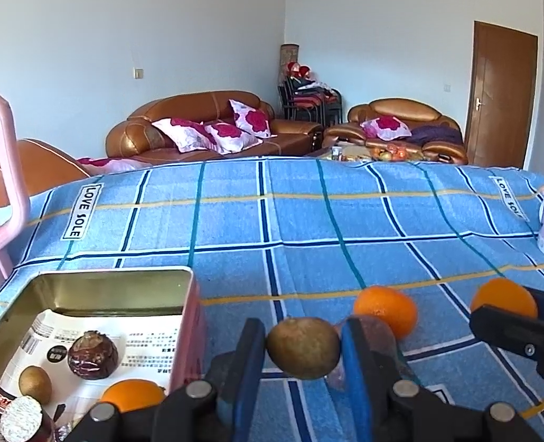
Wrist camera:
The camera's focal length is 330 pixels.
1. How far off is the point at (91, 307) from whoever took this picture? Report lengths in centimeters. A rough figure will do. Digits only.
23
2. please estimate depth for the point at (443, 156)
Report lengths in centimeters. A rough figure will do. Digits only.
284
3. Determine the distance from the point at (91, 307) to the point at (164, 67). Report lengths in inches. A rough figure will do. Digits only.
115
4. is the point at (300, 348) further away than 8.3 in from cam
No
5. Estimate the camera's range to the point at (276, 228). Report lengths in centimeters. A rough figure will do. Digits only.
34
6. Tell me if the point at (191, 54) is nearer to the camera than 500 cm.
Yes
